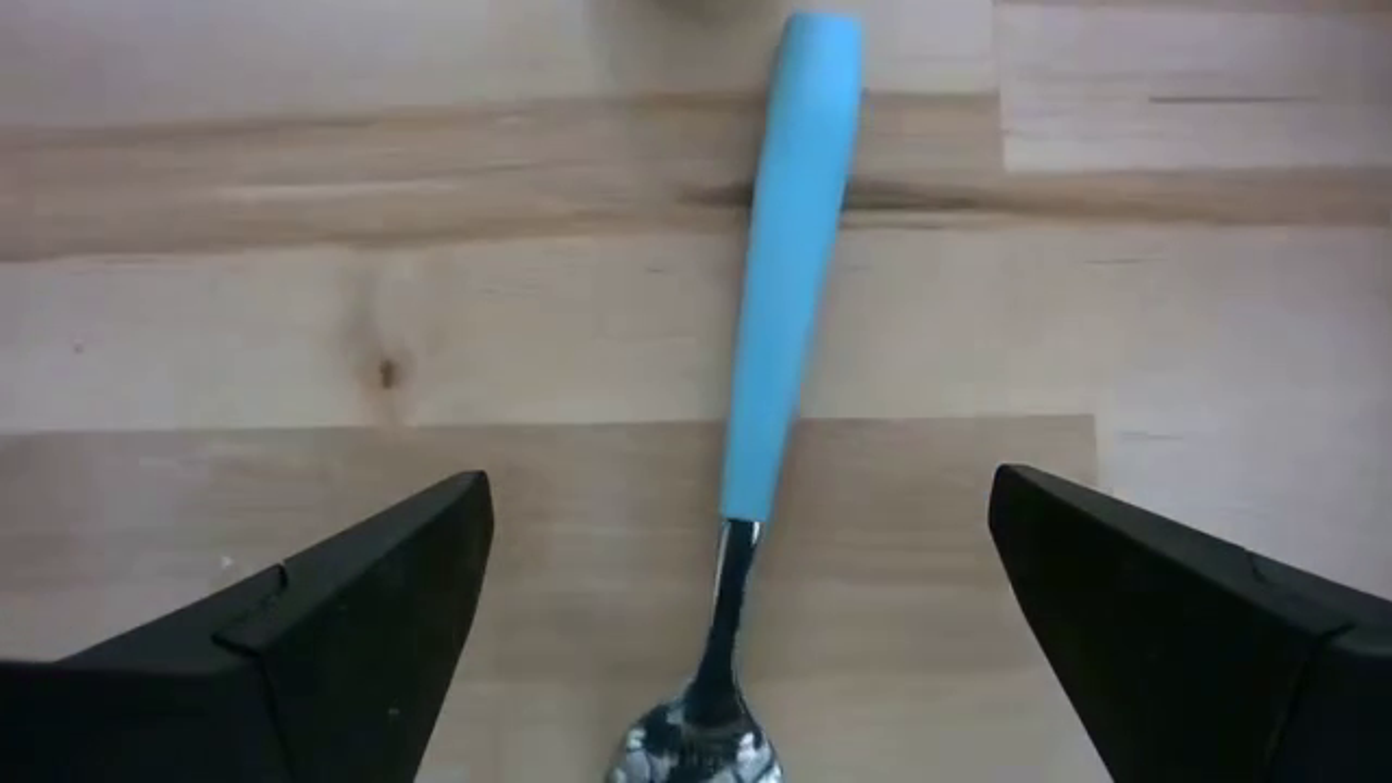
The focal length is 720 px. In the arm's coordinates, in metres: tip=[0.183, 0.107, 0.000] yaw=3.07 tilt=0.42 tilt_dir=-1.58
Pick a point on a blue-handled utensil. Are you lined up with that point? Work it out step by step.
Blue-handled utensil: pixel (699, 740)
Going straight down, the gripper lands at: (757, 507)
Error right in the picture ≈ -0.010 m
Error up in the picture ≈ -0.038 m
Picture right, in the arm's axes = (cos(yaw), sin(yaw)) = (cos(3.07), sin(3.07)) = (-0.997, 0.072)
Picture up, in the arm's axes = (-sin(yaw), cos(yaw)) = (-0.072, -0.997)
Move = error right · picture right + error up · picture up = -0.010 · (-0.997, 0.072) + (-0.038) · (-0.072, -0.997) = (0.013, 0.037) m
New position = tip + move = (0.183, 0.107) + (0.013, 0.037) = (0.196, 0.144) m
Length of the move = √(0.013² + 0.037²) = 0.039 m
Lined up (within 0.02 m)? 0.039 ≥ 0.02, so no
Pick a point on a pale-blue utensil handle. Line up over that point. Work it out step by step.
Pale-blue utensil handle: pixel (814, 98)
Going straight down, the gripper lands at: (757, 507)
Error right in the picture ≈ 0.009 m
Error up in the picture ≈ 0.068 m
Picture right, in the arm's axes = (cos(yaw), sin(yaw)) = (cos(3.07), sin(3.07)) = (-0.997, 0.072)
Picture up, in the arm's axes = (-sin(yaw), cos(yaw)) = (-0.072, -0.997)
Move = error right · picture right + error up · picture up = 0.009 · (-0.997, 0.072) + 0.068 · (-0.072, -0.997) = (-0.014, -0.067) m
New position = tip + move = (0.183, 0.107) + (-0.014, -0.067) = (0.169, 0.040) m
Length of the move = √((-0.014)² + (-0.067)²) = 0.068 m
Lined up to begin with (within 0.02 m)? 0.068 ≥ 0.02, so no
